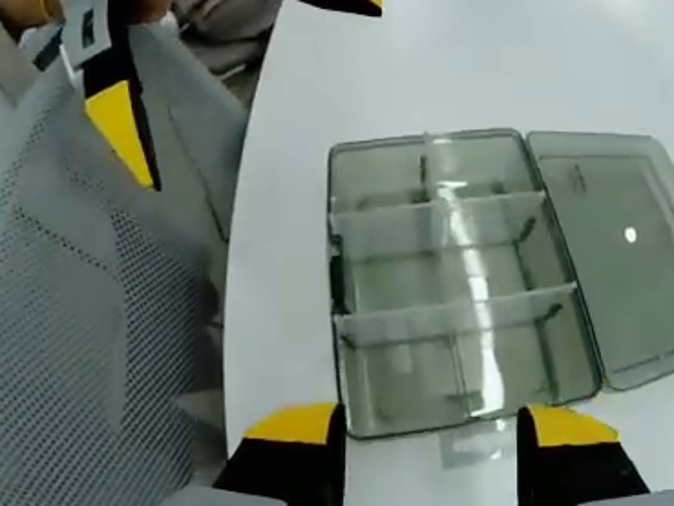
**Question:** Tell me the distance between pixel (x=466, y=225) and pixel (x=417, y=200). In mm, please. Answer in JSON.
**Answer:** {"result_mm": 51}

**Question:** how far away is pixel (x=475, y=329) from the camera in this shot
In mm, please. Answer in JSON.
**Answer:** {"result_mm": 199}

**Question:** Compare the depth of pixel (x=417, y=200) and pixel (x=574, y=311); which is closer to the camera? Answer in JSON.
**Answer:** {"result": "pixel (x=574, y=311)"}

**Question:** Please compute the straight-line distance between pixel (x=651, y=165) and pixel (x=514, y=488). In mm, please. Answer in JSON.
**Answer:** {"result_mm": 226}

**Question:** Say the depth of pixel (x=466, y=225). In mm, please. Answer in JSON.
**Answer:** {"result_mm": 203}

